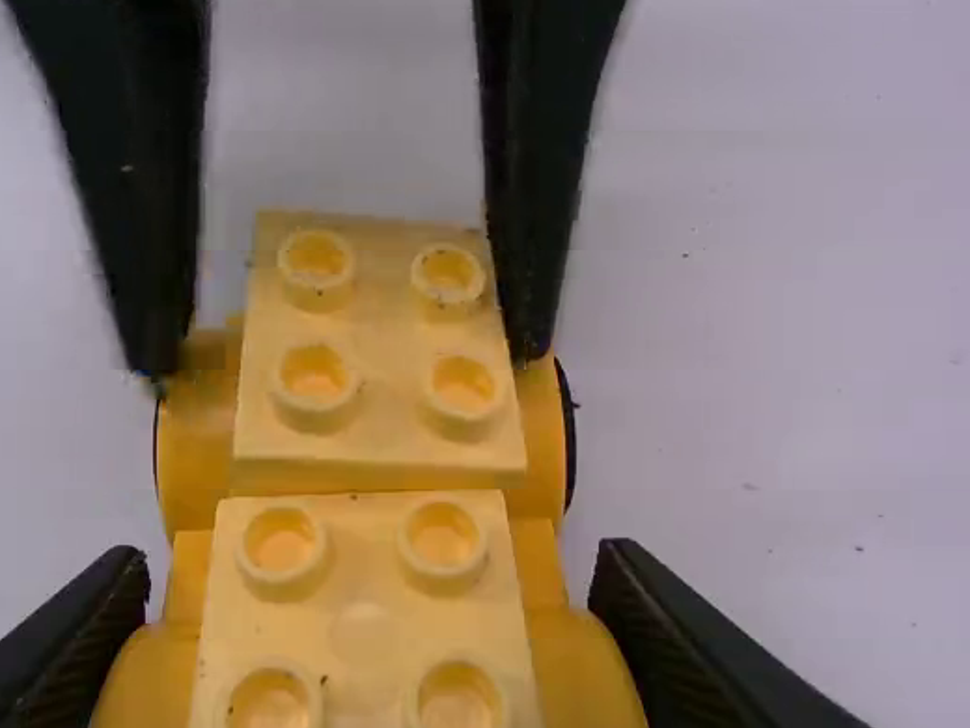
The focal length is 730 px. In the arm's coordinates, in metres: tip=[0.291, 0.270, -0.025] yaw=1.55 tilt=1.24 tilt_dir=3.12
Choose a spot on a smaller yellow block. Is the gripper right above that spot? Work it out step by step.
Smaller yellow block: pixel (364, 631)
Spot straight below the gripper: (382, 587)
Gap right in the image ≈ -0.002 m
Gap up in the image ≈ -0.015 m
Image right, in the arm's axes = (cos(yaw), sin(yaw)) = (cos(1.55), sin(1.55)) = (0.021, 1.000)
Image up, in the arm's axes = (-sin(yaw), cos(yaw)) = (-1.000, 0.021)
Move = gap right · image right + gap up · image up = -0.002 · (0.021, 1.000) + (-0.015) · (-1.000, 0.021) = (0.015, -0.002) m
Goal = tip + move = (0.291, 0.270) + (0.015, -0.002) = (0.306, 0.268) m
Distance to move = √(0.015² + (-0.002)²) = 0.015 m
Lined up (within 0.02 m)? 0.015 < 0.02, so yes
